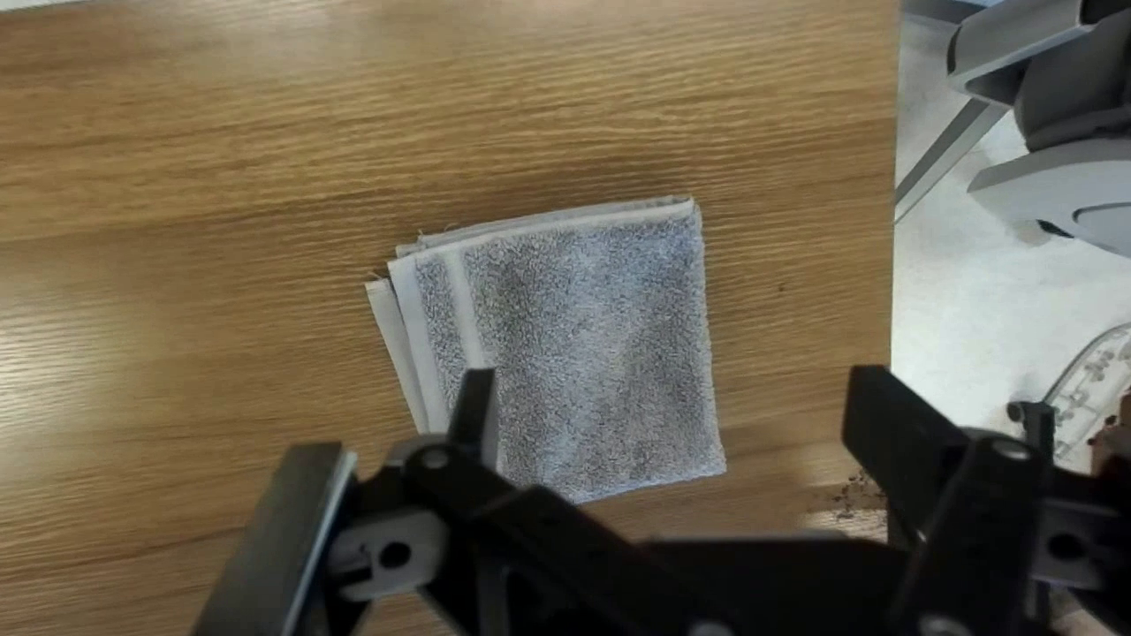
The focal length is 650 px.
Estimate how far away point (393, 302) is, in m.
0.354
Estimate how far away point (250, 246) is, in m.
0.346
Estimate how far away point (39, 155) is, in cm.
32.5
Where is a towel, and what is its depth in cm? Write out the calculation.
Pixel: (592, 328)
Edge pixels: (402, 384), (708, 334)
Apparent size = √((708 − 402)² + (384 − 334)²) = 310 px
True size ≈ 17.3 cm
Distance from the camera = focal length × true size / apparent size = 650 × 17.3 / 310 = 36.3 cm
